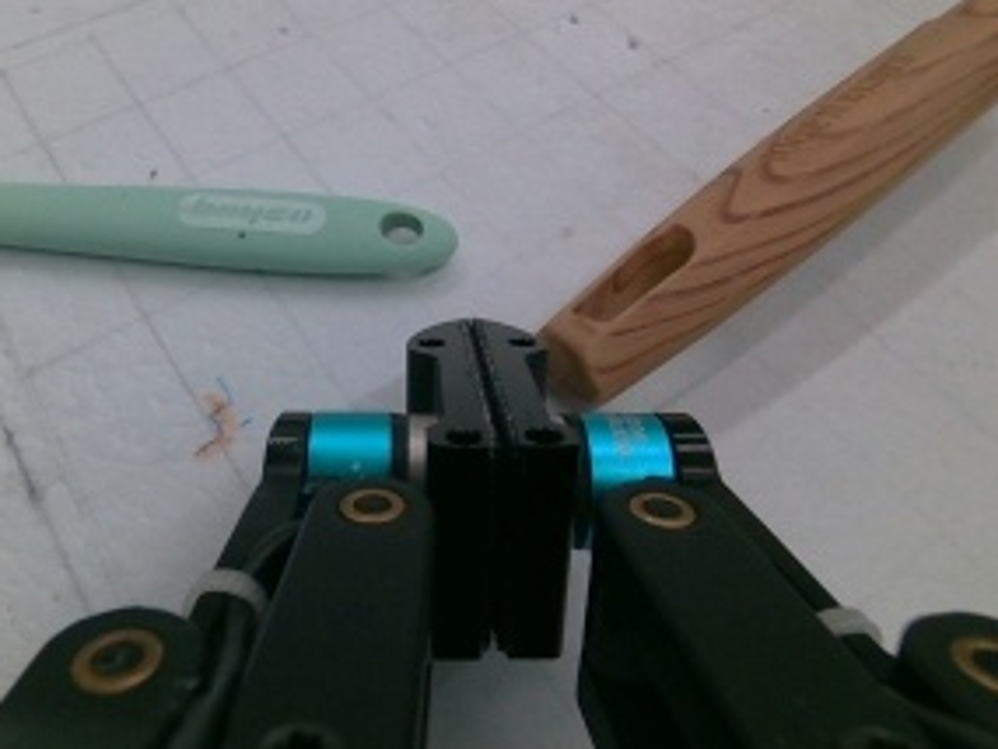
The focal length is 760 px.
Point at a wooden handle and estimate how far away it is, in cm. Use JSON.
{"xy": [810, 169], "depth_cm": 11.4}
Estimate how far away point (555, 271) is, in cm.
13.0
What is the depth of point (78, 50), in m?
0.157
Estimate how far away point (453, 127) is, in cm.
14.8
